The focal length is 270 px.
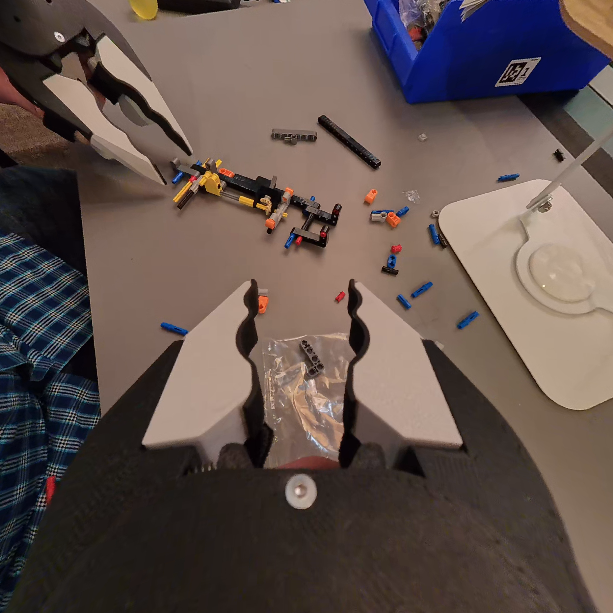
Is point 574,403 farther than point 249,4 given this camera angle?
No

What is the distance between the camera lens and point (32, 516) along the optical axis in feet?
0.660

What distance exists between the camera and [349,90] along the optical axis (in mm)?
366

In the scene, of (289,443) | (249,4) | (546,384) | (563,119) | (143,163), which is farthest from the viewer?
(249,4)

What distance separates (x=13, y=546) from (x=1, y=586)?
32 millimetres

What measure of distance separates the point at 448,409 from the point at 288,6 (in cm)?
62.8

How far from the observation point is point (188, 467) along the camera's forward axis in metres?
0.057

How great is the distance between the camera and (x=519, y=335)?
247 millimetres

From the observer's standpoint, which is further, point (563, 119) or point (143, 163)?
point (563, 119)

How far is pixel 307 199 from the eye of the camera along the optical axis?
0.977ft

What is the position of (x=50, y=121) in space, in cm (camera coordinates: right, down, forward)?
(-21.4, -15.4, 22.0)

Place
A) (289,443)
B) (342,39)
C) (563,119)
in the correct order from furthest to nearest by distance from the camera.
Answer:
(342,39) → (563,119) → (289,443)

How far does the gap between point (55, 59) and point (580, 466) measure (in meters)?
0.526

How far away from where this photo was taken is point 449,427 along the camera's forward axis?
65mm

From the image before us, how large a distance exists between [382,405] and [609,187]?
458 mm

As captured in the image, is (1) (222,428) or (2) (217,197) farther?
(2) (217,197)

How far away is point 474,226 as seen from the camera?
0.951ft

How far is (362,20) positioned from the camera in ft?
1.397

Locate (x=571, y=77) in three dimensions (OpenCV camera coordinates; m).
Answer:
(0.355, -0.307, 0.362)

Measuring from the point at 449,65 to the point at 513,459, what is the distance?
0.428 metres

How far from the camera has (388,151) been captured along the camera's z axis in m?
0.329

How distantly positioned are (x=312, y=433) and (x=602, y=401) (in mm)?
250

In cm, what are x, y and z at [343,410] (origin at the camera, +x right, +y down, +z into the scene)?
(1.2, 3.2, 8.3)
